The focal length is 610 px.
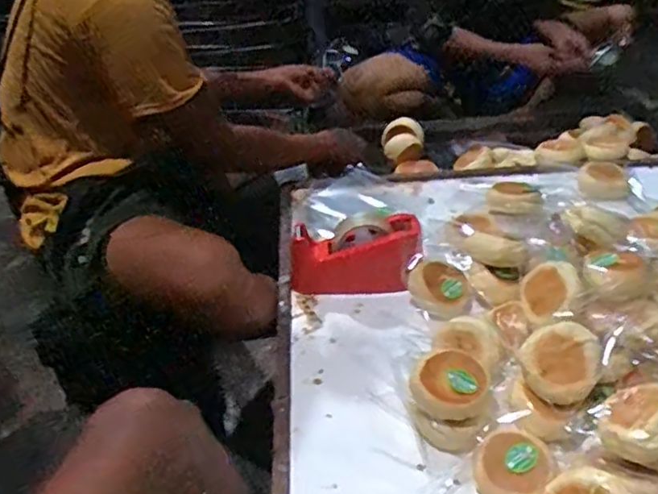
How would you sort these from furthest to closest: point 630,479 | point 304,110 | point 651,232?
point 304,110
point 651,232
point 630,479

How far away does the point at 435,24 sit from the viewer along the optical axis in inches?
55.30

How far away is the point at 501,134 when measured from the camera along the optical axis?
1516mm

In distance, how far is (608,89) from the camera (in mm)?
1486

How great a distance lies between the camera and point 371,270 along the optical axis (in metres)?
0.931

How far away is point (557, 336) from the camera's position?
71.1 cm

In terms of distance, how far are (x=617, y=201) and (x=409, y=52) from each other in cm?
59.3

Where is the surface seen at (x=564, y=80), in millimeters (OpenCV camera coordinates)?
(576, -408, 1481)

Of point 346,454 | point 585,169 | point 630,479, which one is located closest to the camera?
point 630,479

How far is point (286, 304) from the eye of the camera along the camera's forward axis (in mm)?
914

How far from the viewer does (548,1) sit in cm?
142.2

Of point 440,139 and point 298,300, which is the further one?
point 440,139

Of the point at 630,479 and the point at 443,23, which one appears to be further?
the point at 443,23

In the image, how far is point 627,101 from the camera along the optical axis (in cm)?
149.2

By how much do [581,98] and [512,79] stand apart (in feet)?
0.604

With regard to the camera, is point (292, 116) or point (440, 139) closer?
point (292, 116)

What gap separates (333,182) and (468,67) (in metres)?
0.548

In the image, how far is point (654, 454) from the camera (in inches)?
23.10

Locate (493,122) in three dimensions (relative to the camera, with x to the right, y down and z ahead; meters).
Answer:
(0.409, -0.310, 1.508)

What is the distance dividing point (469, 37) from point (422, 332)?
88.9 cm

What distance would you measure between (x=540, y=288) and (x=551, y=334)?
10.3 centimetres

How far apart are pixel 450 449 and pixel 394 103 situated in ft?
2.969

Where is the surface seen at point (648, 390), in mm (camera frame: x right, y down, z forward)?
(340, 153, 635)
